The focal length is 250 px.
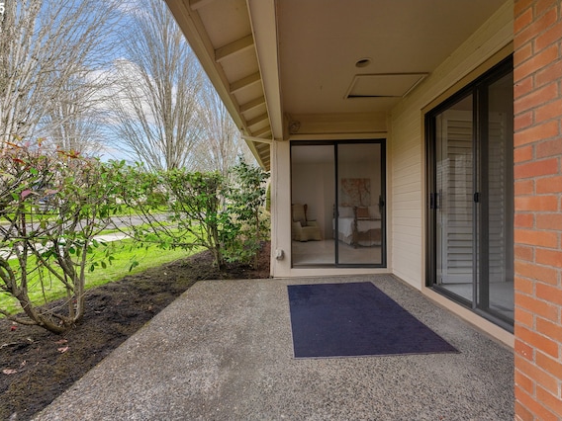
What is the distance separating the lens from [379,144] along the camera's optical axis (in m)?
4.28

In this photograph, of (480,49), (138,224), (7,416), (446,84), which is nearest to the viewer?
(7,416)

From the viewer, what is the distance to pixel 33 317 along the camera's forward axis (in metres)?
2.07

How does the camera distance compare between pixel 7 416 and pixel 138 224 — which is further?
pixel 138 224

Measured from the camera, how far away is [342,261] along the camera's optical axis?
171 inches

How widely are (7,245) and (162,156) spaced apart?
6419 mm

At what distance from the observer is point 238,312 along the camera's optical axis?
2.79 metres

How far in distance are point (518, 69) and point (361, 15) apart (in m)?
1.39

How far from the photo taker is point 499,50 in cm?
216

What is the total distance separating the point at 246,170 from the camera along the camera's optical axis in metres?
4.36

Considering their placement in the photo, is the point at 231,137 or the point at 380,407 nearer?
the point at 380,407

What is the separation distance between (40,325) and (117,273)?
6.34 feet

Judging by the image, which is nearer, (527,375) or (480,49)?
(527,375)

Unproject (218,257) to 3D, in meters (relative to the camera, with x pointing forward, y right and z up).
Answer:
(4.37, -1.10, -0.81)

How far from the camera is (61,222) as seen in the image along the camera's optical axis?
6.88ft

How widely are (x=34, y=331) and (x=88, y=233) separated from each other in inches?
37.9

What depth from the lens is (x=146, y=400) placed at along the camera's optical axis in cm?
154

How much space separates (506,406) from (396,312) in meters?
1.27

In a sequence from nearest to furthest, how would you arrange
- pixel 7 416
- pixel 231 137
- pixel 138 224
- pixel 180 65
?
pixel 7 416
pixel 138 224
pixel 180 65
pixel 231 137

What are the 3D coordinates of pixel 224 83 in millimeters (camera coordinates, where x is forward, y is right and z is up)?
(2694, -613, 1364)

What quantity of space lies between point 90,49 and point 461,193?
5800 millimetres

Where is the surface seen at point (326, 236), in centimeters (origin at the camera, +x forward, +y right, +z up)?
(477, 84, -49)

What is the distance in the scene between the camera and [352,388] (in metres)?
1.62
